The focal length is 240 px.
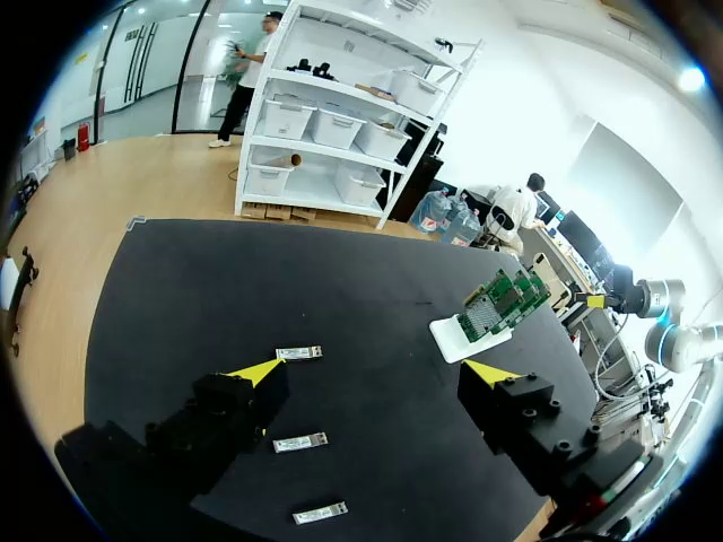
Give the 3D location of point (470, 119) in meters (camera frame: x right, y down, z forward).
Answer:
(0.997, -1.599, 1.884)

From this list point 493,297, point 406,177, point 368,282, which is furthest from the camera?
point 406,177

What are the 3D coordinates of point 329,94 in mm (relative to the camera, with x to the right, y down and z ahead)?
(-322, -1355, 1370)

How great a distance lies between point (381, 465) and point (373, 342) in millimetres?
173

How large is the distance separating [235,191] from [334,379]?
184.2cm

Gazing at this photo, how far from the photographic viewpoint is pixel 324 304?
339 mm

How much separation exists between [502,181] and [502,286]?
3.024 m

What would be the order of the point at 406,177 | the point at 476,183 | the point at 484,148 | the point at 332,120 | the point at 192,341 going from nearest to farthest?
the point at 192,341, the point at 332,120, the point at 406,177, the point at 484,148, the point at 476,183

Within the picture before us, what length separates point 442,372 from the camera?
0.341 m

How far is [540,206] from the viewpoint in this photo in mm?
2379

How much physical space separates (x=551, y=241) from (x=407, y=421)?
2.704 m

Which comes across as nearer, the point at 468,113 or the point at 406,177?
the point at 406,177

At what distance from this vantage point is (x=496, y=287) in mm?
322

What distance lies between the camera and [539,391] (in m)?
0.061

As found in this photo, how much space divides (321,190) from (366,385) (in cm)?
166.4

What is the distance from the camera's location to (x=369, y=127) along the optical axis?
132.5 centimetres

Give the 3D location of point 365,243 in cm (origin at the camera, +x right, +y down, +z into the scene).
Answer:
(-1.4, -6.6, 47.8)

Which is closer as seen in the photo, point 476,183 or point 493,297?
point 493,297

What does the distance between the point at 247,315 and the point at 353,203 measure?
5.223ft

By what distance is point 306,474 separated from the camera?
176 millimetres

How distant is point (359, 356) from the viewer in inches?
12.03

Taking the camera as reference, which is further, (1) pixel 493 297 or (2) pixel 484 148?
(2) pixel 484 148

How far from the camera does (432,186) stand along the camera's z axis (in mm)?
2462
